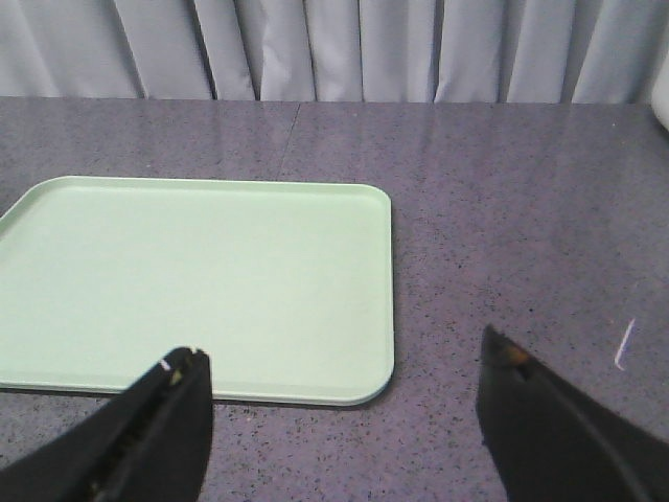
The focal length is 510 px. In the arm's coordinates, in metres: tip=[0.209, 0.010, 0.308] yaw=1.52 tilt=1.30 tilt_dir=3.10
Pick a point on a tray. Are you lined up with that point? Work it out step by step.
Tray: pixel (266, 276)
Spot straight below the gripper: below the picture
Gap right in the picture ≈ -0.070 m
Gap up in the picture ≈ 0.263 m
Picture right, in the arm's axes = (cos(yaw), sin(yaw)) = (cos(1.52), sin(1.52)) = (0.051, 0.999)
Picture up, in the arm's axes = (-sin(yaw), cos(yaw)) = (-0.999, 0.051)
Move = gap right * picture right + gap up * picture up = -0.070 * (0.051, 0.999) + 0.263 * (-0.999, 0.051) = (-0.266, -0.057) m
Goal = tip + move = (0.209, 0.010) + (-0.266, -0.057) = (-0.057, -0.047) m
Distance to move = sqrt((-0.266)^2 + (-0.057)^2) = 0.272 m
Lined up (within 0.02 m)? 0.272 >= 0.02, so no
